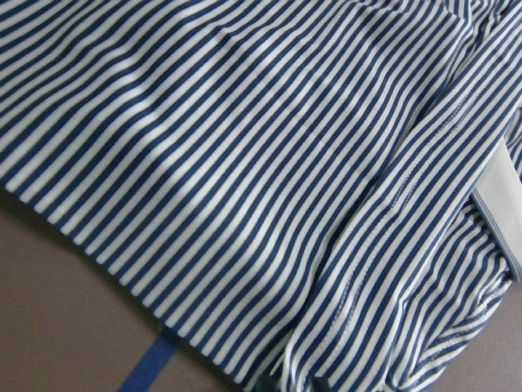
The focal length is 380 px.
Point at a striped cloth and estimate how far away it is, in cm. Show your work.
Pixel: (267, 165)
Edges: (17, 196), (468, 196)
Span in pixels = 468 - 17 = 451 px
True span: about 24.0 cm
Distance = focal length * true span / span in pixels = 380 * 24.0 / 451 = 20.2 cm
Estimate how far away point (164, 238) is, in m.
0.172
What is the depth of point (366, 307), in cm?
19.6
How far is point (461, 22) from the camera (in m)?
0.269
